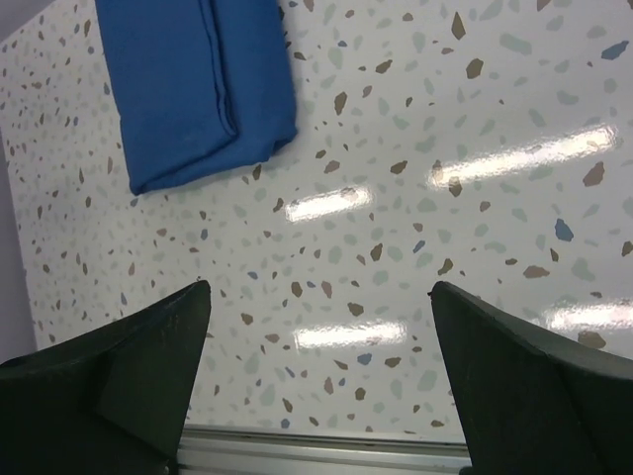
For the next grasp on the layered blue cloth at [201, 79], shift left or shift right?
left

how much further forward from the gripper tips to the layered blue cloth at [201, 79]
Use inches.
13.9

